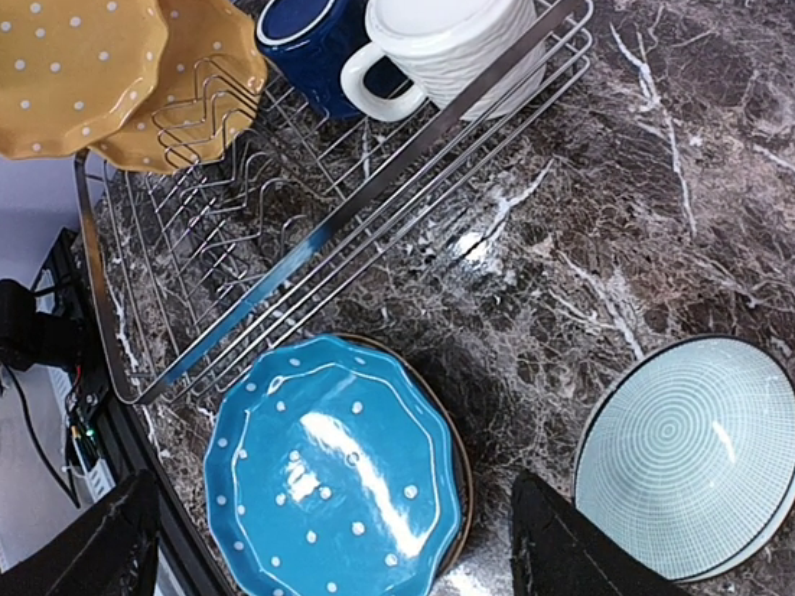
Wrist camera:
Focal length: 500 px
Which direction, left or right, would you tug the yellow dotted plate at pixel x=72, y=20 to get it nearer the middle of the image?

right

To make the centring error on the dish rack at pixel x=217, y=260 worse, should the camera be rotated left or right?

right

